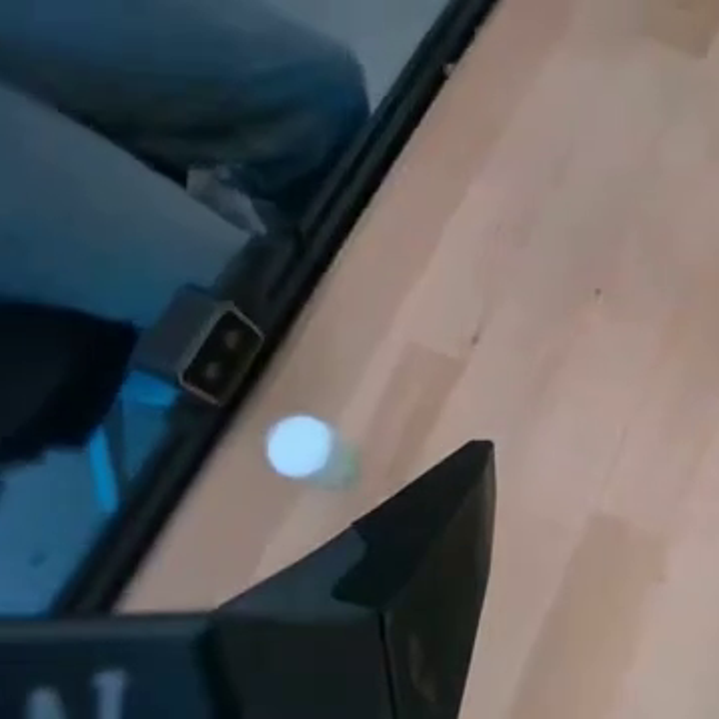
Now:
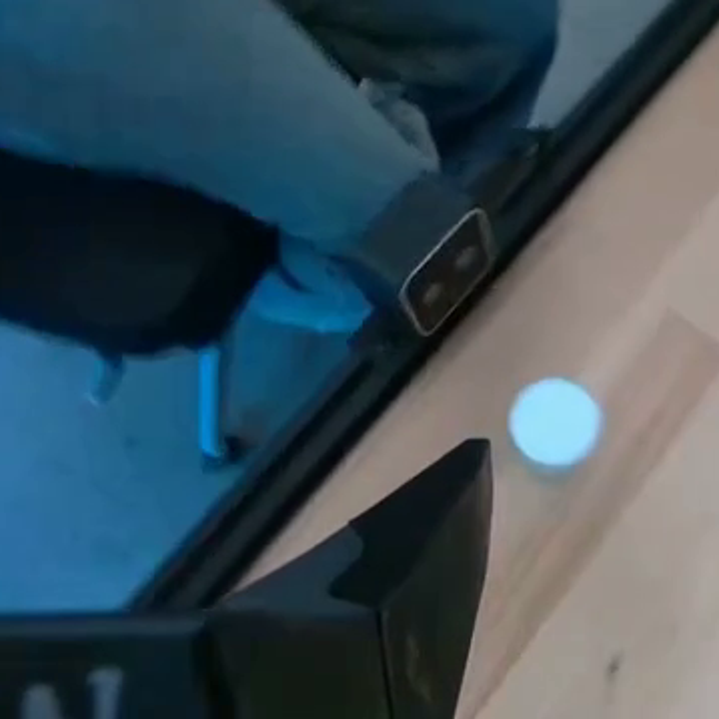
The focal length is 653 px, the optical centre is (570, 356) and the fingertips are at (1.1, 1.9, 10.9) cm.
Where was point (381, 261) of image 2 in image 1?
[159, 357]
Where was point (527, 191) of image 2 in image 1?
[291, 273]
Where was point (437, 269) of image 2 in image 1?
[210, 352]
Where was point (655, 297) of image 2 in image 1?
[396, 337]
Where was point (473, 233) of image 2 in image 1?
[234, 321]
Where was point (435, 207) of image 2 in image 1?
[193, 311]
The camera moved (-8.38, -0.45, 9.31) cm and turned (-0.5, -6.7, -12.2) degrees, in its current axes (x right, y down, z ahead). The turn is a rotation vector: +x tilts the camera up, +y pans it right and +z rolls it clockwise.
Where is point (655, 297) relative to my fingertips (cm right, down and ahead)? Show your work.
Same point in image 1: (396, 337)
Lens distortion: small
Corrected for the turn = (396, 337) rotated by (0.5, 6.7, 12.2) degrees = (483, 304)
Parallax in x = 483 - 655 = -172 px
Pixels from centre = 483 - 570 = -87 px
Depth = (focal length * move right - pixels from centre * move ahead) / parallax = (653 * (-8.38) - (-87) * 9.31) / (-172) = (-5472.14 - (-809.97)) / (-172) = -4662.17 / (-172) = 27.1 cm
Right of the camera = (x - centre x) * depth / focal length = (655 - 570) * 27.1 / 653 = 3.5 cm
Down from the camera = (y - centre y) * depth / focal length = (297 - 356) * 27.1 / 653 = -2.4 cm
From the fingertips = (right, down, depth) - fingertips = (3.5, -2.4, 27.1) - (1.1, 1.9, 10.9) = (2.4, -4.3, 16.2) cm
If I closed now, would that point be between the fingertips? no
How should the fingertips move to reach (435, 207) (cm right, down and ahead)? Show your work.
Same point in image 1: (193, 311)
Lens distortion: small
Corrected for the turn = (193, 311) rotated by (0.5, 6.7, 12.2) degrees = (305, 241)
Parallax in x = 305 - 435 = -130 px
Pixels from centre = 305 - 570 = -265 px
Depth = (focal length * move right - pixels from centre * move ahead) / parallax = (653 * (-8.38) - (-265) * 9.31) / (-130) = (-5472.14 - (-2467.15)) / (-130) = -3004.99 / (-130) = 23.1 cm
Right of the camera = (x - centre x) * depth / focal length = (435 - 570) * 23.1 / 653 = -4.8 cm
Down from the camera = (y - centre y) * depth / focal length = (207 - 356) * 23.1 / 653 = -5.3 cm
From the fingertips = (right, down, depth) - fingertips = (-4.8, -5.3, 23.1) - (1.1, 1.9, 10.9) = (-5.9, -7.2, 12.2) cm
If I closed now, would that point be between the fingertips? no
